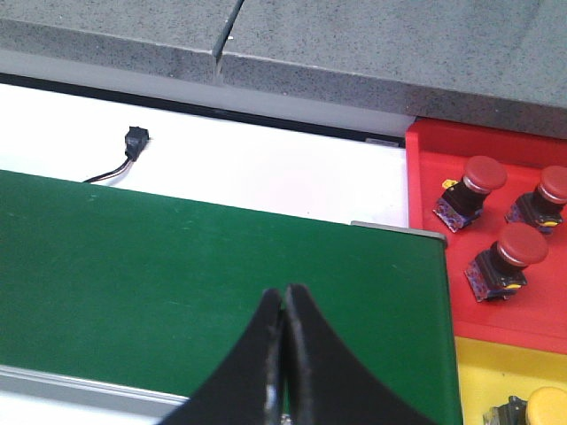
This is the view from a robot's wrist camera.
* **the yellow tray located at [483, 376] depth value (centimeters):** 36
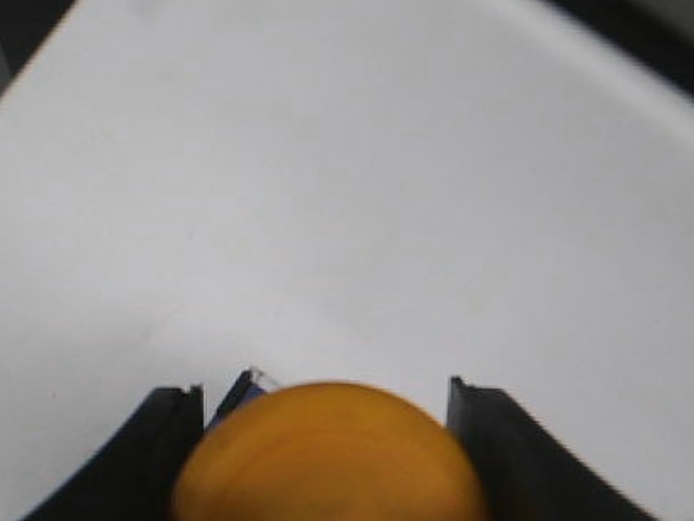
* **the spot at pixel [625, 211] depth value (centimeters):** 26
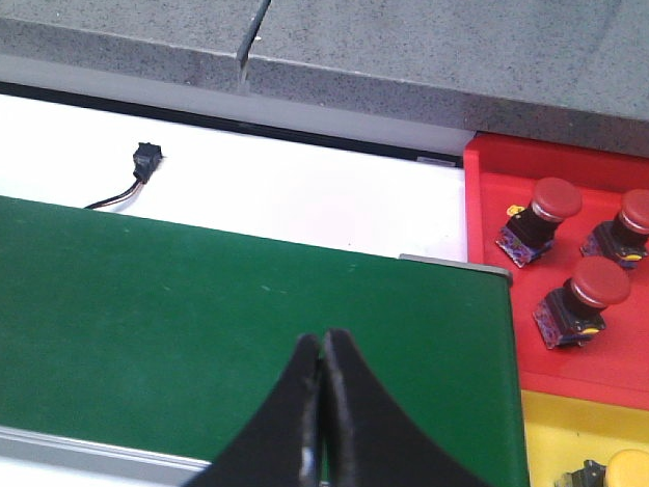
* **the grey stone slab located at [406, 47] depth value (centimeters):** 47
